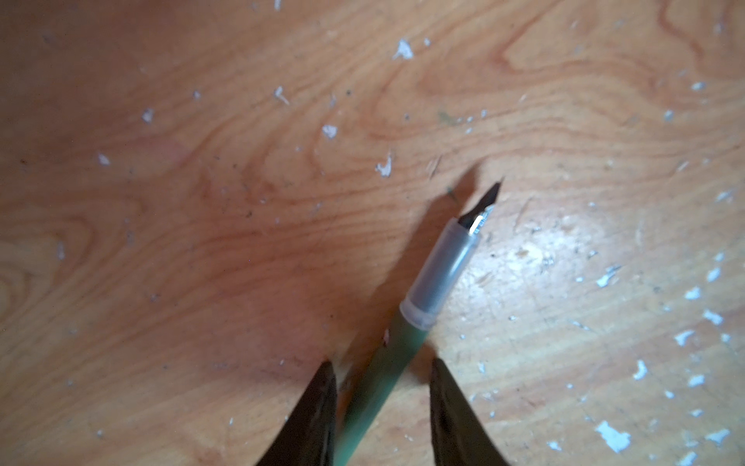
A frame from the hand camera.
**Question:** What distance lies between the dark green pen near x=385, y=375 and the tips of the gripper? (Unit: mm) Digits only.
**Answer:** 9

